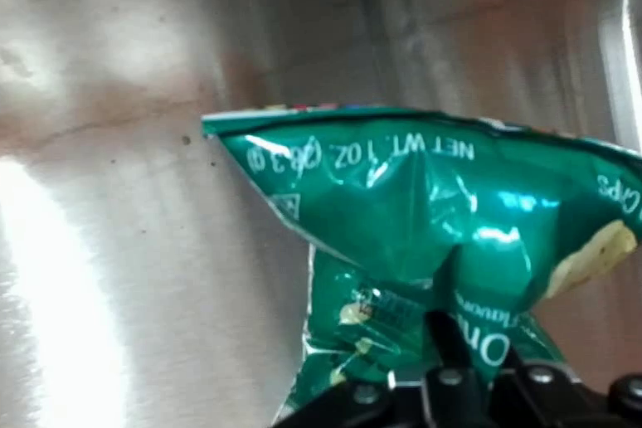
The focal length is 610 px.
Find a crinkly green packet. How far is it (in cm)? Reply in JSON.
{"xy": [388, 209], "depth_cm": 13.6}
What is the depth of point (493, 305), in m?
0.14
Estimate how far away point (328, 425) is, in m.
0.11
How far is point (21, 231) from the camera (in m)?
0.20
